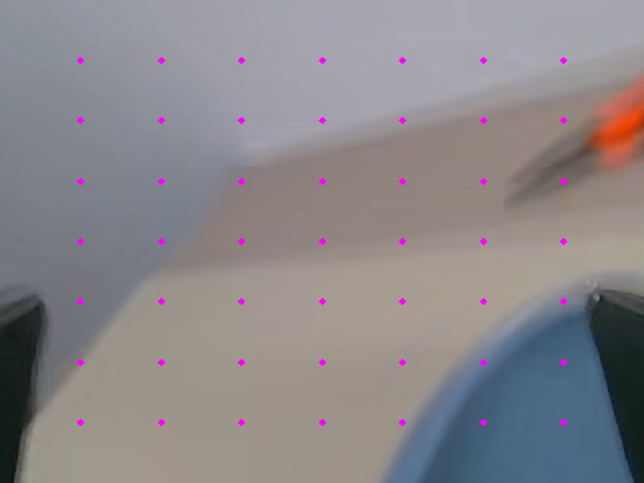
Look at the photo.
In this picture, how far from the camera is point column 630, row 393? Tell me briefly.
In camera coordinates, point column 630, row 393 has a depth of 9.6 centimeters.
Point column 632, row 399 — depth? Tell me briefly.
The distance from the camera to point column 632, row 399 is 9.5 centimeters.
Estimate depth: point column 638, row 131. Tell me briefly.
From where the picture was taken, point column 638, row 131 is about 57.0 centimeters away.
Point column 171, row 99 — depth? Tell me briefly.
The z-distance from the camera to point column 171, row 99 is 90.5 centimeters.
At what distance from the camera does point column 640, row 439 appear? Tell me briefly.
The camera sees point column 640, row 439 at a depth of 9.3 centimeters.
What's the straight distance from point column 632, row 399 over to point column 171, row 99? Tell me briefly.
distance from point column 632, row 399 to point column 171, row 99 is roughly 85.6 centimeters
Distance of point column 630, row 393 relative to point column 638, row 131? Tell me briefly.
Point column 638, row 131 and point column 630, row 393 sit about 51.6 centimeters from each other.
